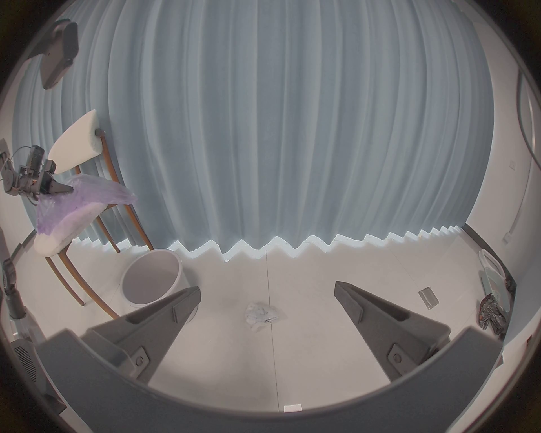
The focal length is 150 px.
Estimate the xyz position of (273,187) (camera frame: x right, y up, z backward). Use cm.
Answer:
(1.5, 12.6, -60.9)

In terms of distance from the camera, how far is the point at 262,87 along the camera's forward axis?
37.6 centimetres

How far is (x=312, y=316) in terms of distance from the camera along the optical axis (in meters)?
0.478

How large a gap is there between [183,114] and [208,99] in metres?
0.142

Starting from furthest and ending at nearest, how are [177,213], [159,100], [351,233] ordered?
[351,233] → [177,213] → [159,100]

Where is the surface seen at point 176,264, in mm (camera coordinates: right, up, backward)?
(-321, -161, -440)

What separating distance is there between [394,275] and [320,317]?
0.444 meters

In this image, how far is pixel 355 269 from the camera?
24.72 inches

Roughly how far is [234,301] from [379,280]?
0.665 metres

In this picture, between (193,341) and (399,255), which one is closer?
(193,341)

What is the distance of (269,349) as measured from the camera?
385 mm

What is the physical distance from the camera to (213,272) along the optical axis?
2.151ft

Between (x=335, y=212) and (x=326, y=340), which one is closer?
(x=326, y=340)

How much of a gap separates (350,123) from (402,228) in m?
0.729

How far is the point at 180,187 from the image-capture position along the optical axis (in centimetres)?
56.0

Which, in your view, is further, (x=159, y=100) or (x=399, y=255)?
(x=399, y=255)

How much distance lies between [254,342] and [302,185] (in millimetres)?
605

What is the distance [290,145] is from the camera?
510mm

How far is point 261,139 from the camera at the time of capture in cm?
47.8

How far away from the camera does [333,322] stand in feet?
1.456

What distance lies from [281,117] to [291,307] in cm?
71.2

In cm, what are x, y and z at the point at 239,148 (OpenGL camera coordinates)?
(-11.1, 25.7, -50.9)

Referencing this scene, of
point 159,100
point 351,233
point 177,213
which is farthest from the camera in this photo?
point 351,233
